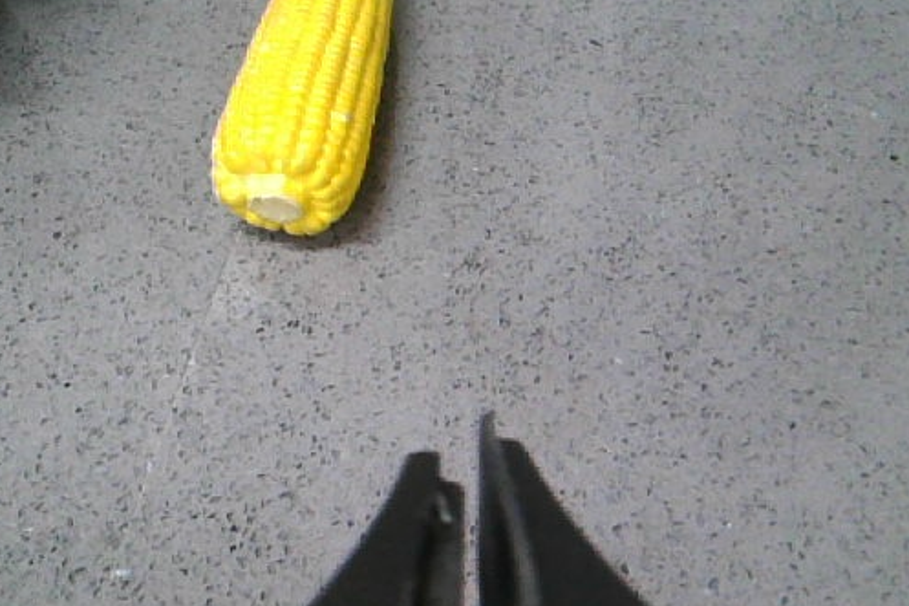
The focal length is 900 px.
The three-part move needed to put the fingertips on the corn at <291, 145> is 2.2 in left, 0.3 in up and 7.4 in forward.
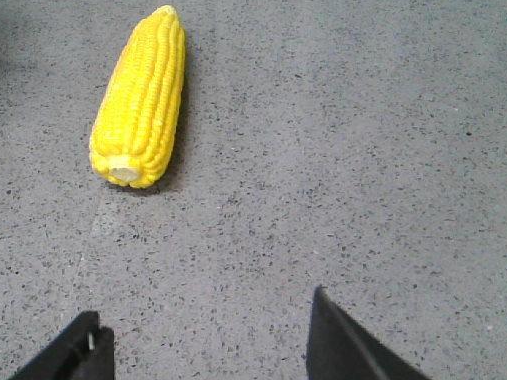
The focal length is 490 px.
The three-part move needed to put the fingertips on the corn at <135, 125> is 1.6 in left, 0.6 in up and 7.6 in forward.
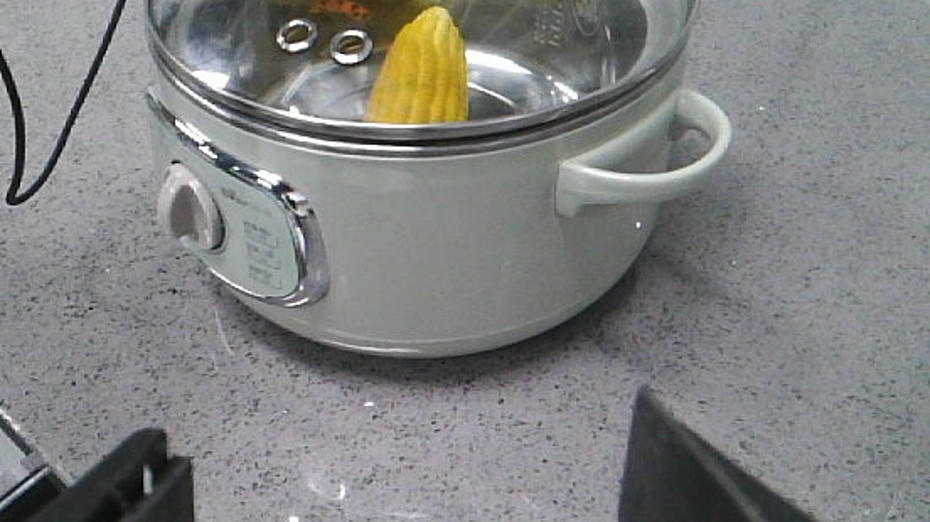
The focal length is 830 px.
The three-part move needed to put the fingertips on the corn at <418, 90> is 0.4 in right, 0.3 in up and 11.8 in forward.
